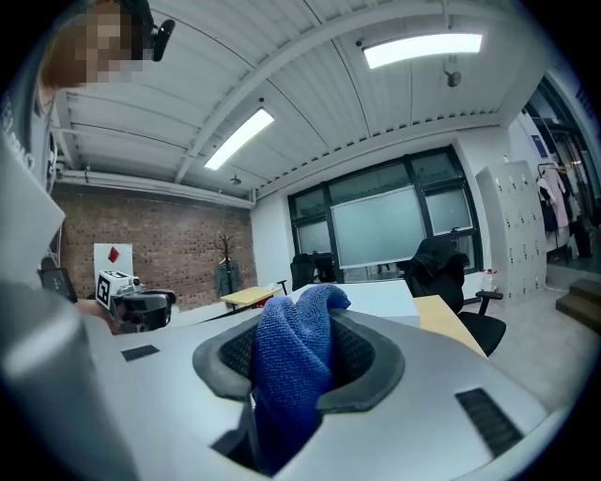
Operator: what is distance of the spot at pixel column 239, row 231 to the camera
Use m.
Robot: Around 3.5 m.
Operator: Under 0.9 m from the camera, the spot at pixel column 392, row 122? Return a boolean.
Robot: False
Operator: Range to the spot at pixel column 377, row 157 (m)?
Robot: Around 2.2 m.
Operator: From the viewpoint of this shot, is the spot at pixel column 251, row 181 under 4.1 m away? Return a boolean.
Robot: True
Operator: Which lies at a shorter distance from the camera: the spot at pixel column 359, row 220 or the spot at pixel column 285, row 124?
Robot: The spot at pixel column 285, row 124.
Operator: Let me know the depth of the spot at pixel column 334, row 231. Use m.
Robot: Around 2.9 m.
